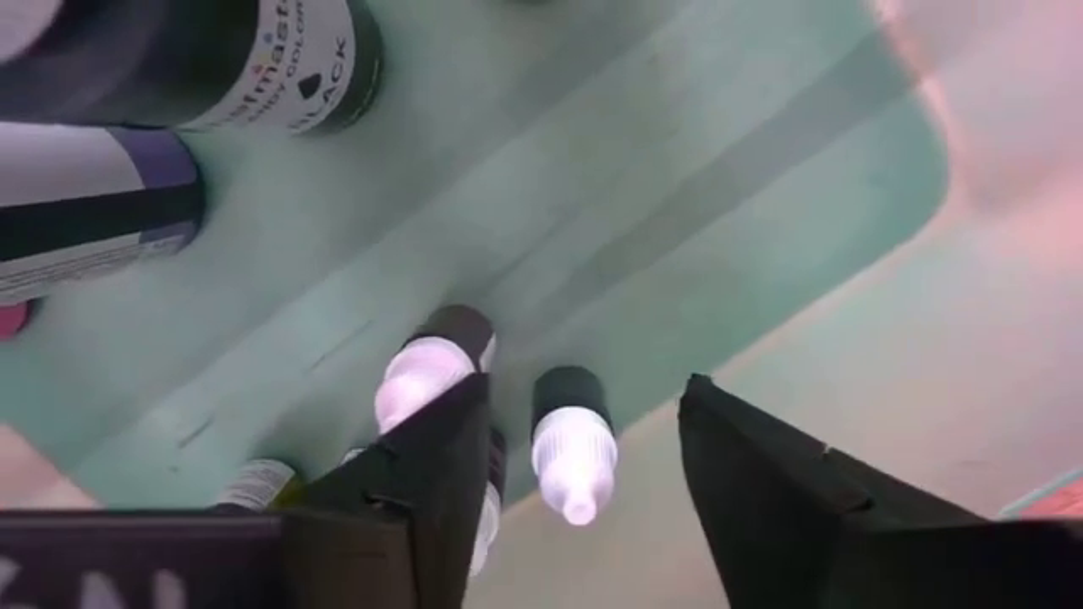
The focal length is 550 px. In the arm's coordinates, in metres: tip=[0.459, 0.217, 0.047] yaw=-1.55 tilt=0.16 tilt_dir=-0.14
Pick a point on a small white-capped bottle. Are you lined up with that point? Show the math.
Small white-capped bottle: pixel (449, 347)
Where the gripper would land: (582, 362)
Offset right in the image ≈ -0.030 m
Offset up in the image ≈ 0.010 m
Image right, in the arm's axes = (cos(yaw), sin(yaw)) = (cos(-1.55), sin(-1.55)) = (0.021, -1.000)
Image up, in the arm's axes = (-sin(yaw), cos(yaw)) = (1.000, 0.021)
Move = offset right · image right + offset up · image up = -0.030 · (0.021, -1.000) + 0.010 · (1.000, 0.021) = (0.009, 0.030) m
Target = tip + move = (0.459, 0.217) + (0.009, 0.030) = (0.468, 0.247) m
Length of the move = √(0.009² + 0.030²) = 0.031 m
Lined up (within 0.02 m)? 0.031 ≥ 0.02, so no
